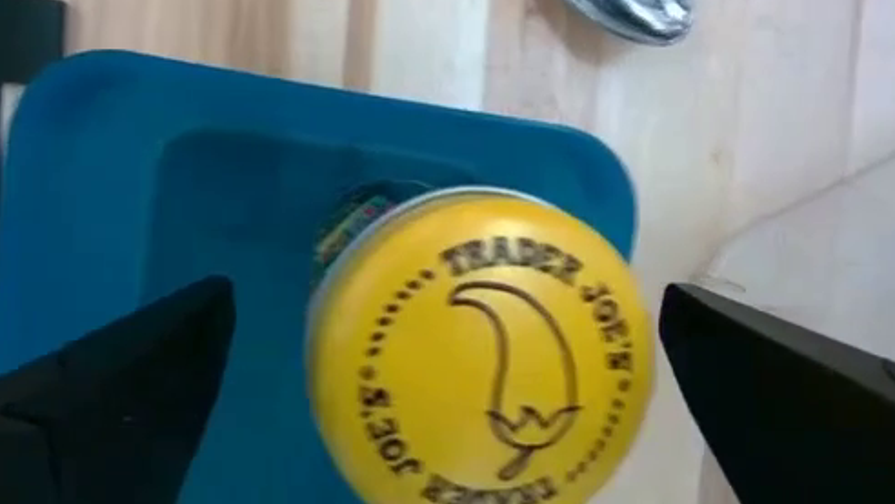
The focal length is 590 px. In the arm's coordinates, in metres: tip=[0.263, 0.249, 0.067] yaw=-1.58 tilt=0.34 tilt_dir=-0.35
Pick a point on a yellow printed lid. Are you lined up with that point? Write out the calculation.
Yellow printed lid: pixel (479, 355)
Where the gripper would land: (454, 304)
Offset right in the image: about -0.004 m
Offset up in the image: about 0.000 m
Image right, in the arm's axes = (cos(yaw), sin(yaw)) = (cos(-1.58), sin(-1.58)) = (-0.009, -1.000)
Image up, in the arm's axes = (-sin(yaw), cos(yaw)) = (1.000, -0.009)
Move = offset right * image right + offset up * image up = -0.004 * (-0.009, -1.000) + 0.000 * (1.000, -0.009) = (0.000, 0.004) m
Target = tip + move = (0.263, 0.249) + (0.000, 0.004) = (0.263, 0.253) m
Distance to move = sqrt(0.000^2 + 0.004^2) = 0.004 m
Lined up (within 0.02 m)? 0.004 < 0.02, so yes
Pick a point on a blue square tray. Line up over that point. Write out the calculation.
Blue square tray: pixel (126, 184)
Where the gripper would land: (454, 304)
Offset right in the image: about -0.081 m
Offset up in the image: about 0.021 m
Image right, in the arm's axes = (cos(yaw), sin(yaw)) = (cos(-1.58), sin(-1.58)) = (-0.009, -1.000)
Image up, in the arm's axes = (-sin(yaw), cos(yaw)) = (1.000, -0.009)
Move = offset right * image right + offset up * image up = -0.081 * (-0.009, -1.000) + 0.021 * (1.000, -0.009) = (0.022, 0.081) m
Target = tip + move = (0.263, 0.249) + (0.022, 0.081) = (0.285, 0.330) m
Distance to move = sqrt(0.022^2 + 0.081^2) = 0.084 m
Lined up before the move (within 0.02 m)? 0.084 >= 0.02, so no
